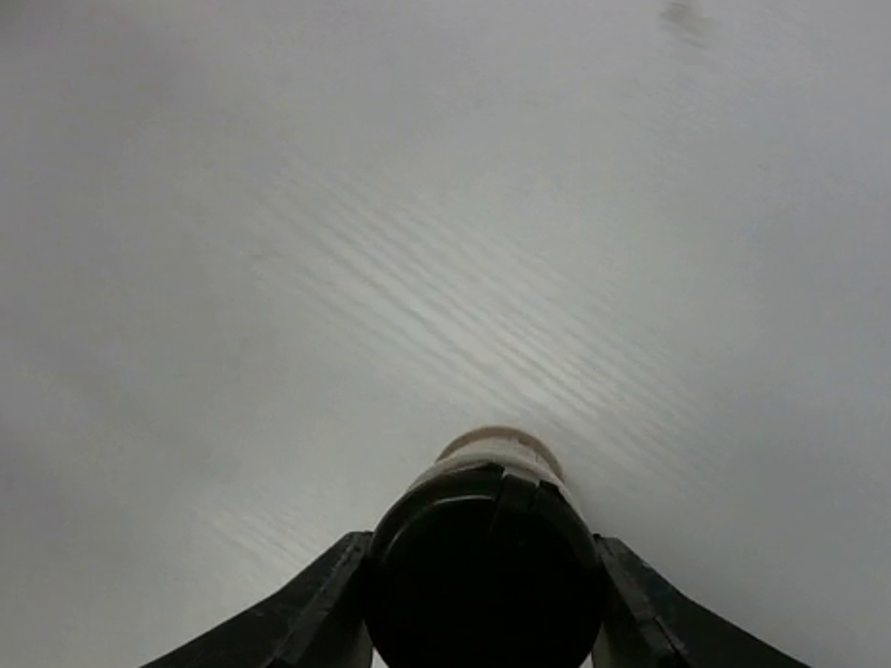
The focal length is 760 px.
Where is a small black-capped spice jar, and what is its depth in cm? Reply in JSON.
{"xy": [482, 586], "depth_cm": 12.0}
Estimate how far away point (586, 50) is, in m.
0.250
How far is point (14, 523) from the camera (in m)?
0.263
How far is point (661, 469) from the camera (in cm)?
24.6
